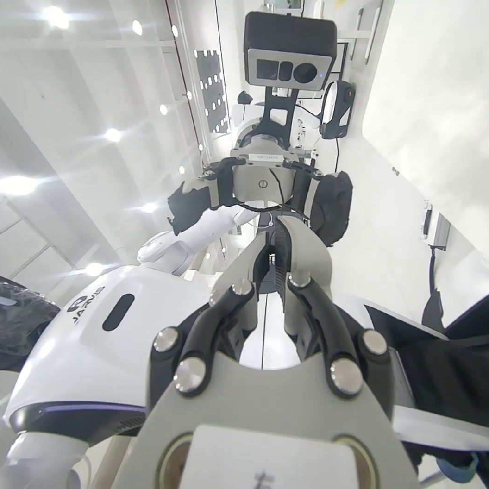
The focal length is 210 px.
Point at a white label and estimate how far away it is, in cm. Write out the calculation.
Pixel: (223, 457)
Endpoints: (188, 457), (354, 457)
Span in the image = 354 − 188 = 166 px
Actual span ≈ 3.7 cm
Depth = focal length × actual span ÷ span in the image = 210 × 3.7 ÷ 166 = 4.7 cm
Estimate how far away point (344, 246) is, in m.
2.722
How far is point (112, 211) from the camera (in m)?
4.639
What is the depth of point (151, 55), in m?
5.213
